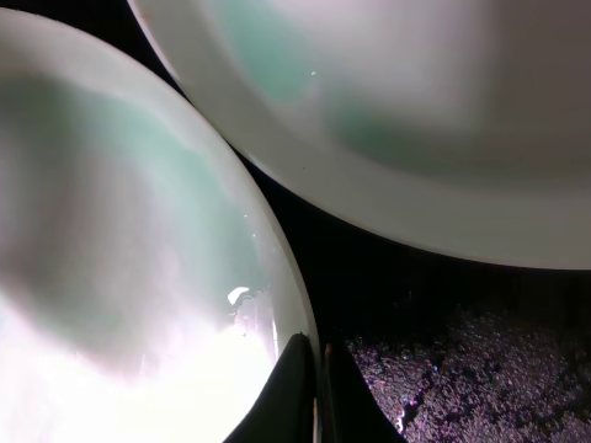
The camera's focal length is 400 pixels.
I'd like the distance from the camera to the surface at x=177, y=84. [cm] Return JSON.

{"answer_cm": 9.0}

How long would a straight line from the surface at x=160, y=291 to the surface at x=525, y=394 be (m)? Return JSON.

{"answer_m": 0.094}

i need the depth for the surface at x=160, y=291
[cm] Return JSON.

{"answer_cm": 10.6}

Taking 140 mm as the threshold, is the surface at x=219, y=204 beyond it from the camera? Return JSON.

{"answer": false}

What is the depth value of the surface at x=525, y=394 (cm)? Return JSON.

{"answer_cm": 9.3}

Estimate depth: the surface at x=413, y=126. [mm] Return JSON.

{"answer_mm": 89}

